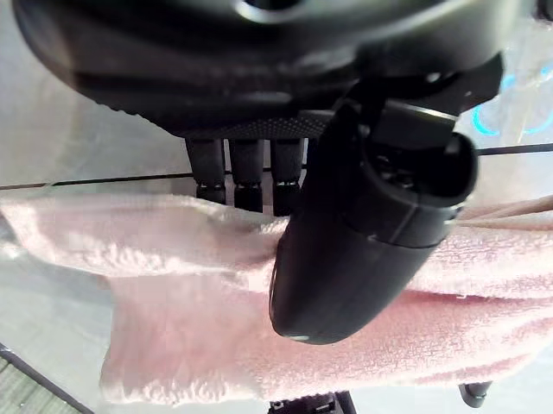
Question: How far does point 320,124 lie from the point of view of this shot?
Answer: Estimated at 2.8 inches.

Question: Point 169,394 is less than 4 inches from camera, true?
Answer: No

Question: Tell me the distance between the camera and point 16,174.
Answer: Estimated at 10.9 inches.

Question: depth of point 162,295
Answer: The depth is 7.2 inches.

Question: Given 18 inches, is point 41,383 nearer the camera than that?
Answer: No

